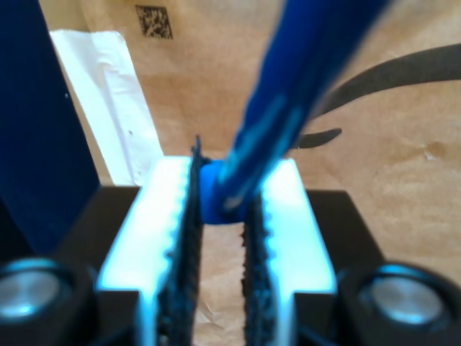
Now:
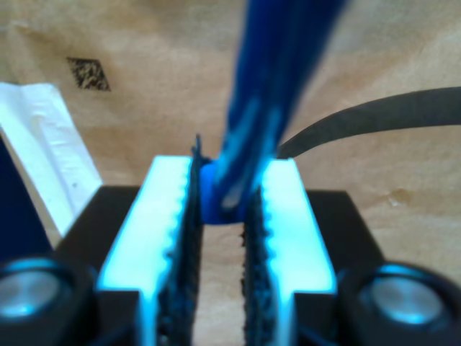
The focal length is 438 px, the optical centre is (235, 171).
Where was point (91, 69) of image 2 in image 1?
[157, 17]
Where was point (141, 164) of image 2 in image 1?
[193, 112]
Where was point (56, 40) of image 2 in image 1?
out of view
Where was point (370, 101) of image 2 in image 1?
[414, 52]
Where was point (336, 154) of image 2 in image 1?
[378, 106]
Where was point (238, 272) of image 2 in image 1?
hidden
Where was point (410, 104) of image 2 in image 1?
[451, 57]
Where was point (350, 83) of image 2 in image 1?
[396, 34]
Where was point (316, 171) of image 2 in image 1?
[357, 122]
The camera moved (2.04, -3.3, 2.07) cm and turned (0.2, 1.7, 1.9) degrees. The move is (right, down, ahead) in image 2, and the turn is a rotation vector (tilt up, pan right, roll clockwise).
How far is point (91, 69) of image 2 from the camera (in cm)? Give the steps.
Same point in image 1: (157, 17)
Lens distortion: small
With the camera's turn undone = (157, 17) rotated by (-0.2, -1.7, -1.9) degrees = (139, 21)
Disparity in x = 139 - 91 = 48 px
Pixels from centre = 139 - 235 = -96 px
Depth = (focal length * move right - pixels from centre * move ahead) / disparity = (438 * 2.04 - (-96) * 2.07) / 48 = (893.52 - (-198.72)) / 48 = 1092.24 / 48 = 22.8 cm
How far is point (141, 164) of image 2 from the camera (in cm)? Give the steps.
Same point in image 1: (193, 112)
Lens distortion: small
With the camera's turn undone = (193, 112) rotated by (-0.2, -1.7, -1.9) degrees = (178, 115)
Disparity in y = 115 - 164 = -49 px
Pixels from centre = 115 - 171 = -56 px
Depth = (focal length * move down - pixels from centre * move ahead) / disparity = (438 * (-3.3) - (-56) * 2.07) / (-49) = (-1445.4 - (-115.92)) / (-49) = -1329.48 / (-49) = 27.1 cm
